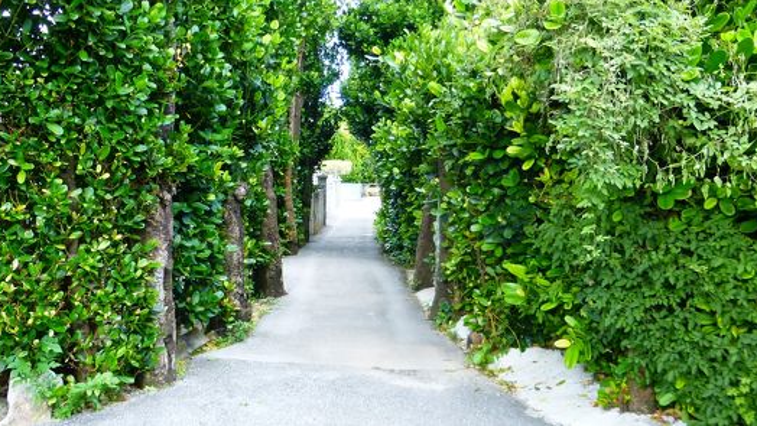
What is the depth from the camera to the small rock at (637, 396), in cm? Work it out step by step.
Edges: (622, 406), (656, 406)
Real span parallel to the image plane ≈ 23.4 cm
Apparent span = 656 - 622 = 34 px
Focal length ≈ 580 px
Distance from the camera = focal length * real span / apparent span = 580 * 23.4 / 34 = 399.2 cm
